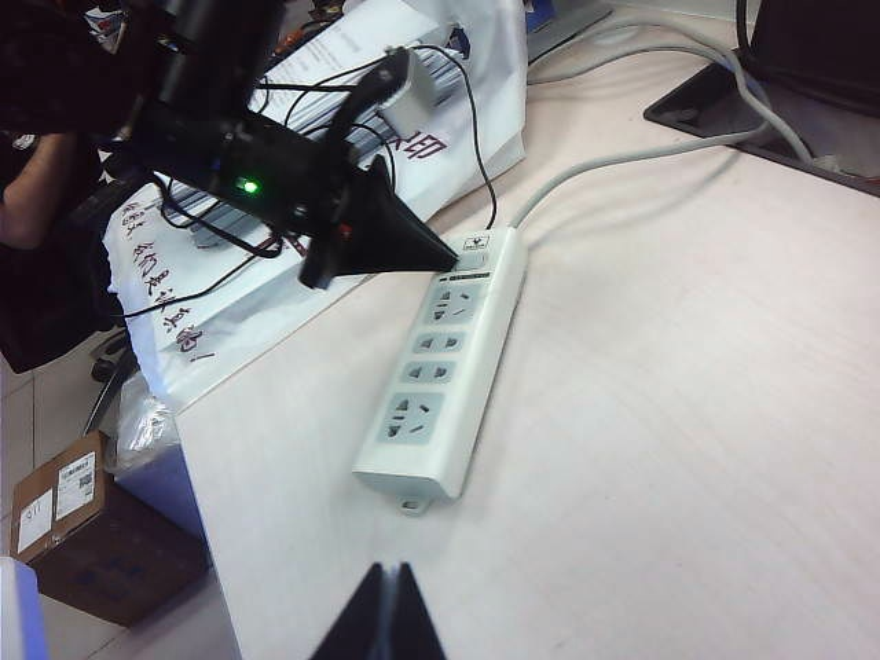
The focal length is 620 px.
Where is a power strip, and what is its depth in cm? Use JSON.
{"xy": [414, 457], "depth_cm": 33.2}
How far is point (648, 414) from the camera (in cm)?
33.9
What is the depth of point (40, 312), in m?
1.365
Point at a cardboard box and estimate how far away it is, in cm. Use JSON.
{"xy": [105, 556], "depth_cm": 116.8}
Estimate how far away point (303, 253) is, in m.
0.537
